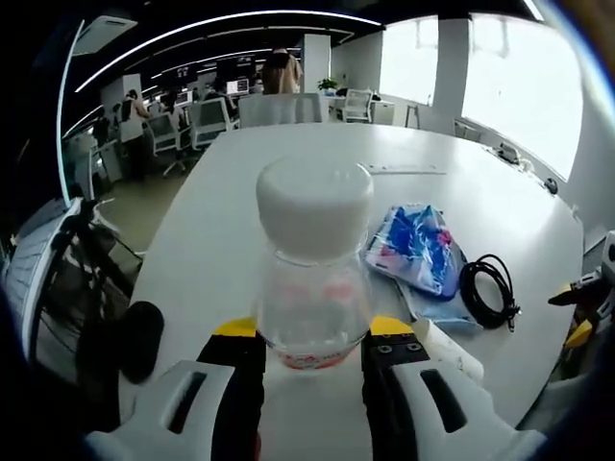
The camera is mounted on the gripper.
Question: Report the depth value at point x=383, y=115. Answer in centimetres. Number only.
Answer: 284.6

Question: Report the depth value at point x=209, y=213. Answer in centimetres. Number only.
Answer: 32.2

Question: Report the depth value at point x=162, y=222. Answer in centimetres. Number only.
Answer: 30.5

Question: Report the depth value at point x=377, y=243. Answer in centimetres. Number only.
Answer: 23.8

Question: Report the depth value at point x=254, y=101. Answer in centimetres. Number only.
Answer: 85.4

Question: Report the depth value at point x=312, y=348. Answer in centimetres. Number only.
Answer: 7.2

